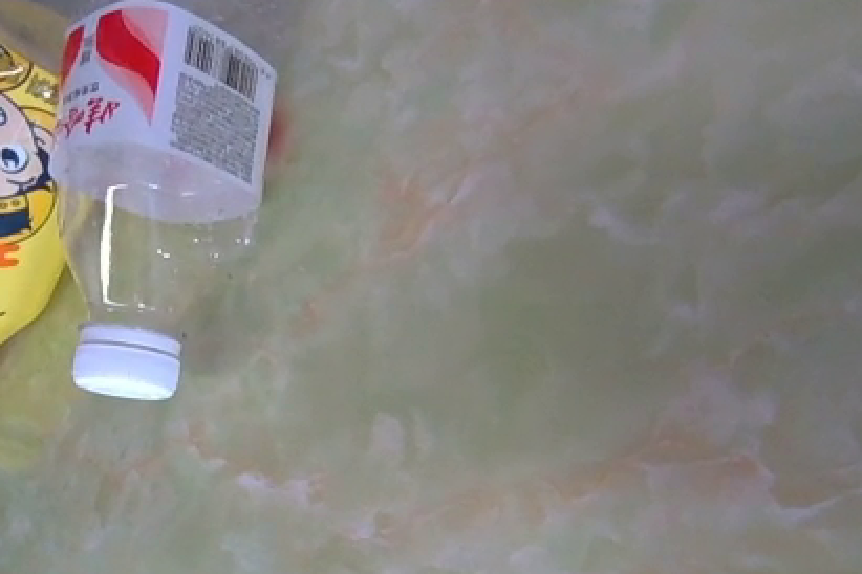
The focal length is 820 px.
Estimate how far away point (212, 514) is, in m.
0.279
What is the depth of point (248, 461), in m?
0.273
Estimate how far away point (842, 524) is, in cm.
16.8
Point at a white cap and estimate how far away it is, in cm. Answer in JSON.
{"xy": [122, 361], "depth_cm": 25.5}
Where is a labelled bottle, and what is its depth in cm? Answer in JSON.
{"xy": [168, 74], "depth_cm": 25.2}
